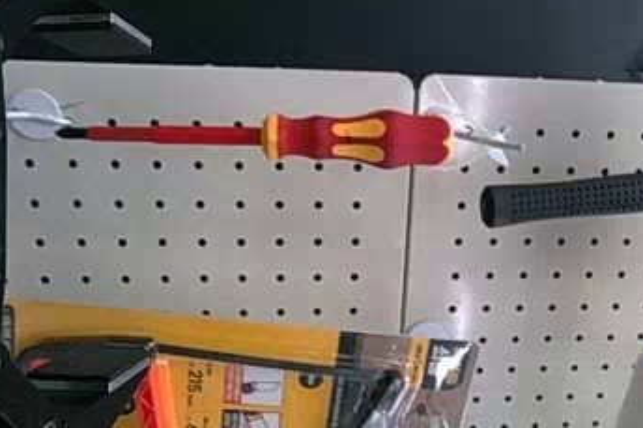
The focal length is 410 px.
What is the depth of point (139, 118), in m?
0.284
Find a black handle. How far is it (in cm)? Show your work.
Location: (627, 193)
Endpoints: (594, 179), (597, 214)
Size in pixels = sqrt((597 - 594)^2 + (214 - 179)^2) = 35 px
True size ≈ 2.1 cm
Distance from the camera = focal length * true size / size in pixels = 410 * 2.1 / 35 = 24.6 cm
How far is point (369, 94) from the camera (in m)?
0.296
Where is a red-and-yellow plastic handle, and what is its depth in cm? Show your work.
Location: (387, 139)
Endpoints: (262, 139), (455, 139)
Size in pixels = 455 - 262 = 193 px
True size ≈ 10.0 cm
Distance from the camera = focal length * true size / size in pixels = 410 * 10.0 / 193 = 21.2 cm
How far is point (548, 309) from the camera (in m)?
0.344
